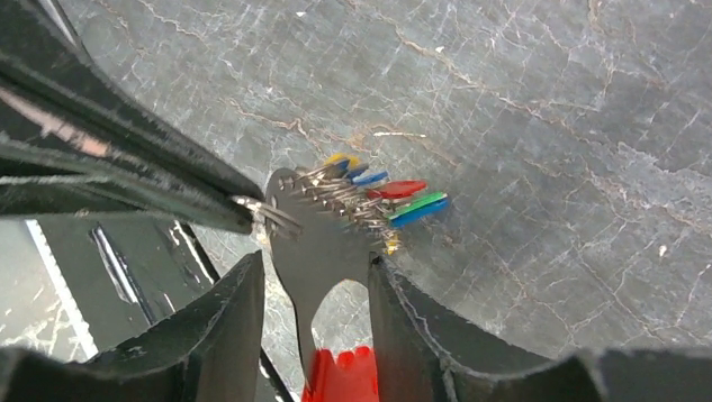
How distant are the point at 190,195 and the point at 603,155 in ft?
0.788

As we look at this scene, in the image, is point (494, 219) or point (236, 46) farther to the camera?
point (236, 46)

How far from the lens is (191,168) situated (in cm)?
11.1

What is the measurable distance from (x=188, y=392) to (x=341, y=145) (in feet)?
0.887

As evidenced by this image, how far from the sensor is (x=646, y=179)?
0.267 m

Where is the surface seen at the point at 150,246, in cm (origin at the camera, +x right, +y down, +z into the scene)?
(-15.7, 3.5, 35.9)

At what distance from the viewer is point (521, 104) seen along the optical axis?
0.958ft

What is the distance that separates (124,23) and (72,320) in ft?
0.824

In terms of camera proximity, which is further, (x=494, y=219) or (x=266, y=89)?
(x=266, y=89)

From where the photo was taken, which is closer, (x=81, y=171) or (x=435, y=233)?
(x=81, y=171)

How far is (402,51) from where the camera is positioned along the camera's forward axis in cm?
31.9

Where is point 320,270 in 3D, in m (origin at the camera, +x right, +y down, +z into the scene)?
(-0.012, 0.023, 0.159)

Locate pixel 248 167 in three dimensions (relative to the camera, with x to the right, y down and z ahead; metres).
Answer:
(-0.077, -0.024, 0.343)

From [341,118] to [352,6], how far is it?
0.079m

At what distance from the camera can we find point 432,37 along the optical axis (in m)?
0.314

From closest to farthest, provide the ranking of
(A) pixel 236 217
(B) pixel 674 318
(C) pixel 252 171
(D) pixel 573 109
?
(A) pixel 236 217 < (B) pixel 674 318 < (D) pixel 573 109 < (C) pixel 252 171

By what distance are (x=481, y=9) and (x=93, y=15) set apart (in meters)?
0.329

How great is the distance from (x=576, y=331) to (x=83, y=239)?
1.170 feet

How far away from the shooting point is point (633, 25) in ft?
0.916

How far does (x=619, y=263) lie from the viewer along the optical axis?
0.265m

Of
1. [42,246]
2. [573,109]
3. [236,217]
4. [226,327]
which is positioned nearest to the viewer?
[226,327]

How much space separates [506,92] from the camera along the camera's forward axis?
11.64 inches

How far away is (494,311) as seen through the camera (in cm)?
28.1
